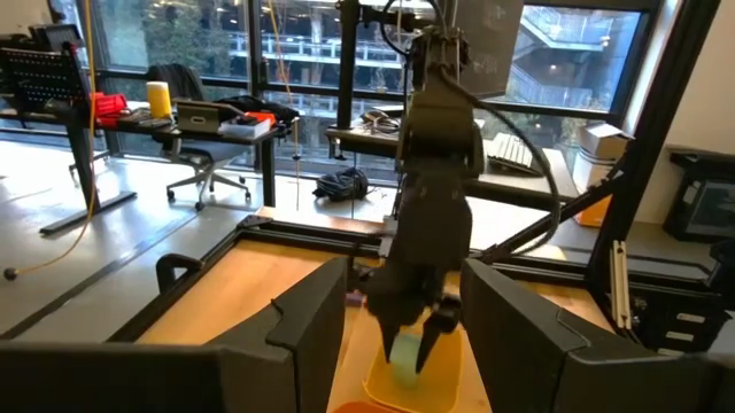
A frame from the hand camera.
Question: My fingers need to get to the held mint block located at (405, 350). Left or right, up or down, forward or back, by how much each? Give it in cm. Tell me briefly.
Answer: I'd say 3 centimeters right, 24 centimeters down and 25 centimeters forward.

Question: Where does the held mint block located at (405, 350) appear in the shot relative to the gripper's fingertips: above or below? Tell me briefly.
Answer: The held mint block located at (405, 350) appears below the gripper's fingertips in the shot.

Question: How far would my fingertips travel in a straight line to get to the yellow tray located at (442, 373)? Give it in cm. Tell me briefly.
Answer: 40 centimeters in a straight line.

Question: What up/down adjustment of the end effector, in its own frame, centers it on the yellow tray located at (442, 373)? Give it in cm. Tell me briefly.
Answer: Shift 29 centimeters down.

